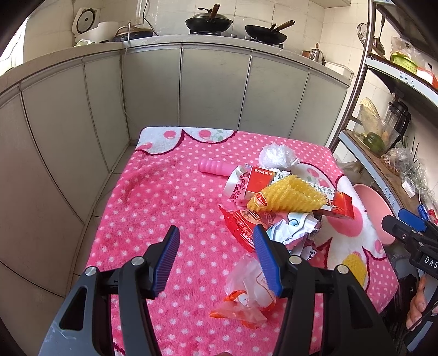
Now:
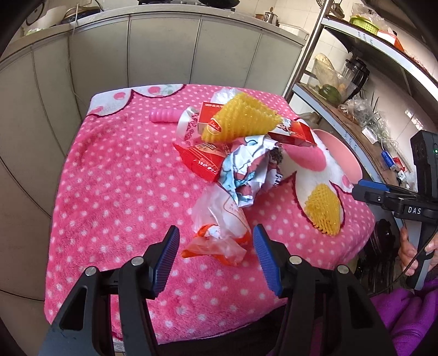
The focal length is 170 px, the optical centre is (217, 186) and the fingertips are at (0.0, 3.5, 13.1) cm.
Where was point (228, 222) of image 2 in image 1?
[257, 294]
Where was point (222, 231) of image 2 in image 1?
[250, 301]
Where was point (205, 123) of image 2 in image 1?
[252, 192]
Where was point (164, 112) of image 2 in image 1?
[214, 164]
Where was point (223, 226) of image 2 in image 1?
[252, 297]
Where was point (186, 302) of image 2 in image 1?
[203, 348]
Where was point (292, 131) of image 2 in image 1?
[334, 205]
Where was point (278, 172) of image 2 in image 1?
[313, 247]
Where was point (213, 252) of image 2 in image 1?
[238, 318]
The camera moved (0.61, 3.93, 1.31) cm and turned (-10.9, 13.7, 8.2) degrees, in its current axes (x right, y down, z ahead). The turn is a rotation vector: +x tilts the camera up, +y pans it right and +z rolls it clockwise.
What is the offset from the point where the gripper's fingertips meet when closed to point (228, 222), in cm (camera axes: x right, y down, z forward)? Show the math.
In image 1: (257, 294)
Lens distortion: too large to triangulate
Depth by eye ≈ 14.4 cm
Right of the camera = (x - centre x) * depth / focal length = (228 - 217) * 14.4 / 170 = 0.9 cm
Down from the camera = (y - centre y) * depth / focal length = (222 - 186) * 14.4 / 170 = 3.0 cm
From the fingertips = (right, down, depth) - fingertips = (0.9, 3.0, 14.4) - (0.0, 3.5, 13.1) = (0.9, -0.5, 1.3) cm
Between the fingers? maybe
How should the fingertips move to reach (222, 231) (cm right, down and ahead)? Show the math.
In image 1: (250, 301)
Lens distortion: too large to triangulate
Depth by eye ≈ 13.6 cm
Right of the camera = (x - centre x) * depth / focal length = (222 - 217) * 13.6 / 170 = 0.4 cm
Down from the camera = (y - centre y) * depth / focal length = (231 - 186) * 13.6 / 170 = 3.6 cm
From the fingertips = (right, down, depth) - fingertips = (0.4, 3.6, 13.6) - (0.0, 3.5, 13.1) = (0.4, 0.1, 0.5) cm
Between the fingers? yes
